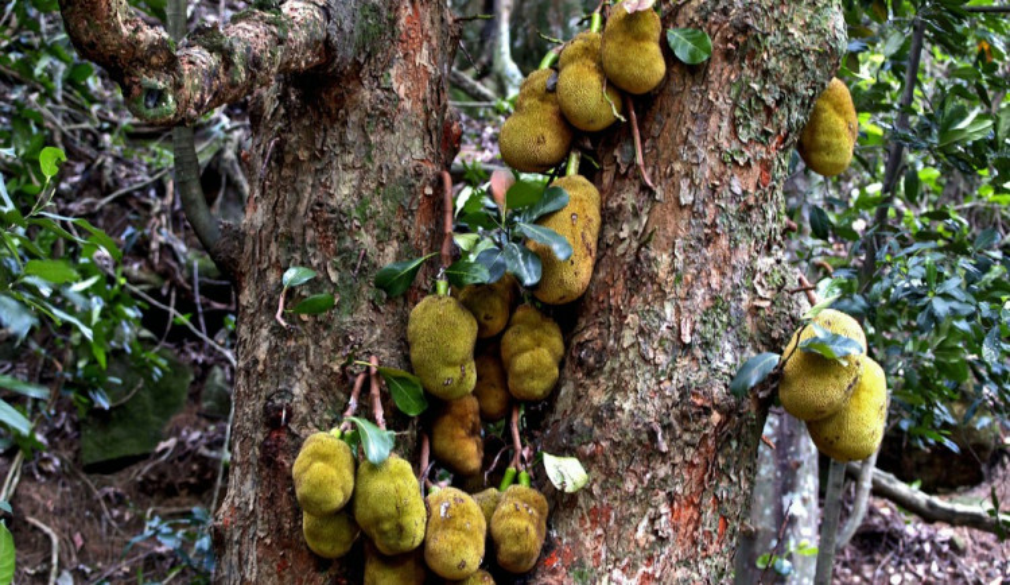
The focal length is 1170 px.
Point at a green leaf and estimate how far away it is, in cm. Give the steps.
Position in the image: (831, 344)
Endpoints: (801, 341), (862, 352)
Apparent size = √((862 - 801)² + (352 - 341)²) = 62 px
Real size ≈ 13.0 cm
Depth = focal length · real size / apparent size = 1170 · 13.0 / 62 = 245.3 cm
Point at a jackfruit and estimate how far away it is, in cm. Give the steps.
Position in the image: (578, 237)
Endpoints: (556, 303), (583, 177)
Apparent size = √((583 - 556)² + (303 - 177)²) = 129 px
Real size ≈ 28.8 cm
Depth = focal length · real size / apparent size = 1170 · 28.8 / 129 = 261.2 cm
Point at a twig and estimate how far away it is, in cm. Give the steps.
Position in the image: (637, 143)
Endpoints: (626, 96), (653, 190)
Apparent size = √((653 - 626)² + (190 - 96)²) = 98 px
Real size ≈ 22.0 cm
Depth = focal length · real size / apparent size = 1170 · 22.0 / 98 = 262.7 cm
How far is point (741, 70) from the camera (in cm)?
260.8
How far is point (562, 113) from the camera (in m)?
2.791
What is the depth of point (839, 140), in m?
2.875
